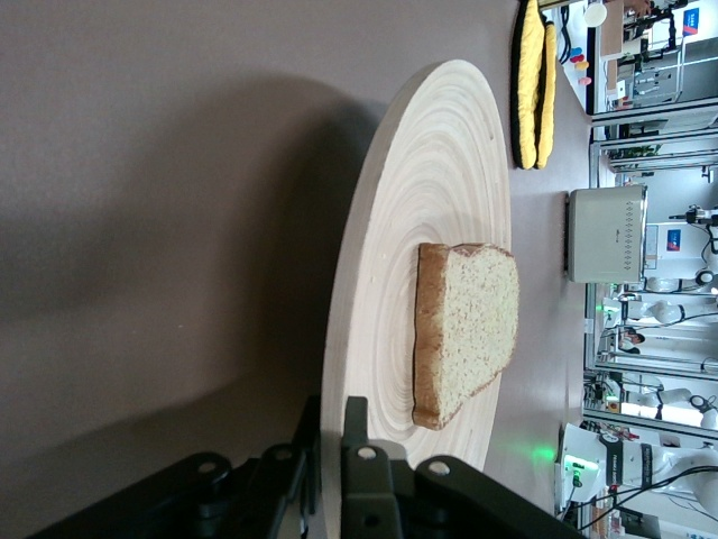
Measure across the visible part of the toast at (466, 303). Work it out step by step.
Real span ≈ 10.7 cm
Endpoints: (462, 404), (469, 244)
Span in the image = √((469 − 462)² + (404 − 244)²) = 160 px
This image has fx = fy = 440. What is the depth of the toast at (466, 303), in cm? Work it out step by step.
Depth = focal length × real span ÷ span in the image = 440 × 10.7 ÷ 160 = 29.4 cm
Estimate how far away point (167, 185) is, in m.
0.15
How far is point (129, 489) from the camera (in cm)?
10.2
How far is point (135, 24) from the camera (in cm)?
14.0
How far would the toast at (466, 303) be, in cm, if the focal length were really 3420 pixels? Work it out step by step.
Depth = focal length × real span ÷ span in the image = 3420 × 10.7 ÷ 160 = 228.7 cm
